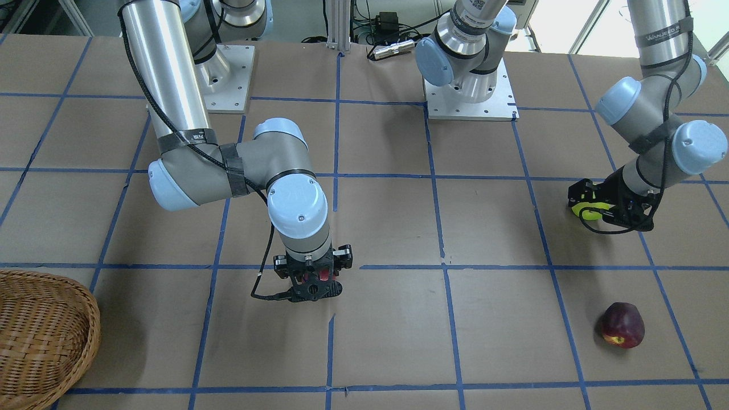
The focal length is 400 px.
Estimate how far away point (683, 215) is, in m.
0.955
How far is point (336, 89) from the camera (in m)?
1.109
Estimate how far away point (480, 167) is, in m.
1.004
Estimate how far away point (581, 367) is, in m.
0.772
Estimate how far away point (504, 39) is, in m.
0.950
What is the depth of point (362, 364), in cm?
76.0
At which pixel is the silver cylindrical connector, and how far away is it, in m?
(400, 48), 1.175 m
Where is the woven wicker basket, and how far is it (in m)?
(50, 326), 0.746 m
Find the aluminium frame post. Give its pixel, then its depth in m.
(339, 11), 1.091 m
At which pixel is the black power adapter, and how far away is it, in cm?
(386, 31), 225.6 cm
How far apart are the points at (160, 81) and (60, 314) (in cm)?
54.0
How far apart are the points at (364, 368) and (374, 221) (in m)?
0.316
